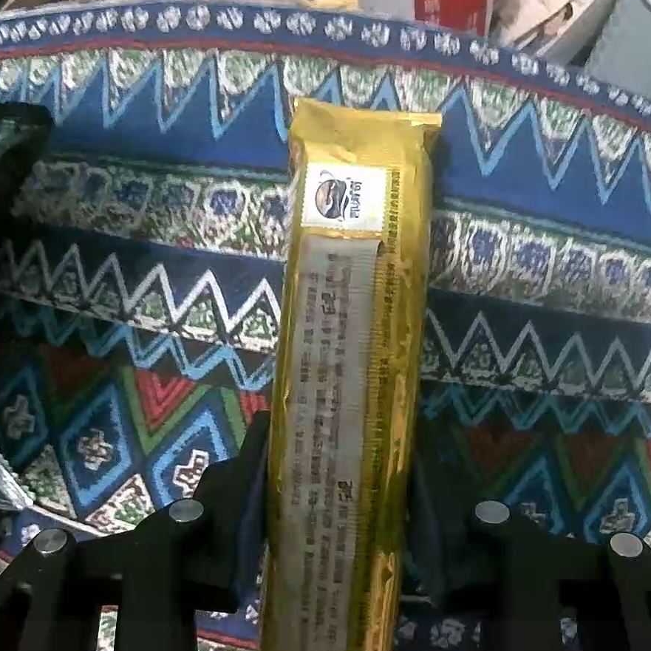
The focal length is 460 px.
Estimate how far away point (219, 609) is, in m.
0.06
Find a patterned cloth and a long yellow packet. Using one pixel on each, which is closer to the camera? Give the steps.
Patterned cloth: pixel (616, 293), depth ≈ 14.5 cm
Long yellow packet: pixel (350, 425), depth ≈ 9.4 cm
Depths: 9.4 < 14.5
Closer: long yellow packet
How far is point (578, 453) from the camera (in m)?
0.13
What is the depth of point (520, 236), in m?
0.14
